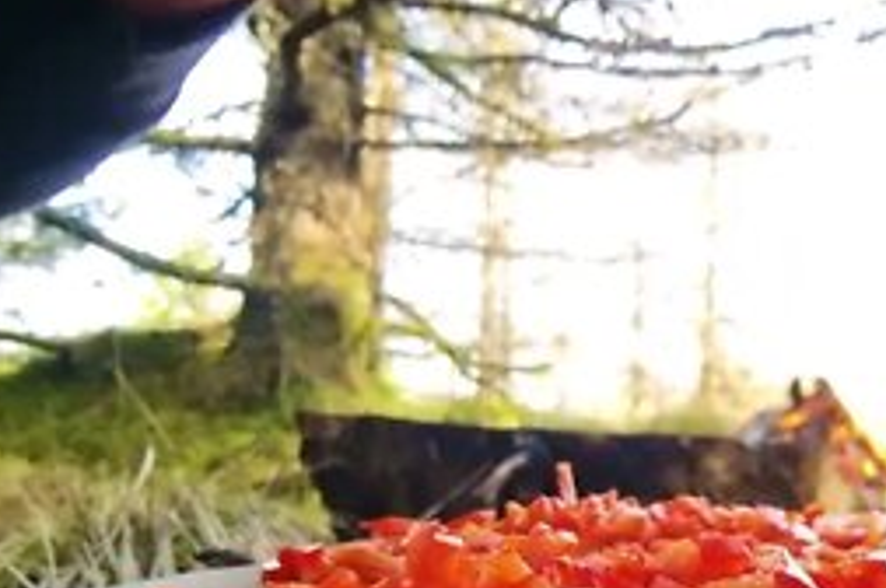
What is the length of the dark log in background at its widest or tallest, whichever is longer?

0.89 m

I want to know how far the dark log in background is from the camera.

3.97 m

